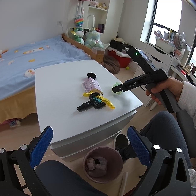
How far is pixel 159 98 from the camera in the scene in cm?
22.2

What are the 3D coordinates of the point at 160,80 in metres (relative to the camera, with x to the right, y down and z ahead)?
(0.154, -0.044, 0.186)

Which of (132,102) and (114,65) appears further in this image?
(114,65)

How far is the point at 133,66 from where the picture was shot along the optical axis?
1.668 meters

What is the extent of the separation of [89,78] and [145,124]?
0.845 m

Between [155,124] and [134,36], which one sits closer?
[155,124]

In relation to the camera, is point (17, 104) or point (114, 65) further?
point (114, 65)

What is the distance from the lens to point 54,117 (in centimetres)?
22.1

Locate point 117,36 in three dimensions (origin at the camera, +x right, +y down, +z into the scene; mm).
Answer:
(449, -1348, 1671)

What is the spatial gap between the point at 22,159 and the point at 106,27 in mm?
1855

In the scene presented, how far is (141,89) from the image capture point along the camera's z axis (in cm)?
105.5

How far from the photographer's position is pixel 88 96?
29.5cm

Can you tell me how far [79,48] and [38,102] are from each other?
0.691 metres

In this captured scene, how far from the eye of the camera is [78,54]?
2.089ft

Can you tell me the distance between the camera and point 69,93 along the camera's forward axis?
0.970 feet

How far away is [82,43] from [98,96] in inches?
44.95

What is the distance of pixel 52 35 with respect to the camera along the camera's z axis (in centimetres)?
110.7
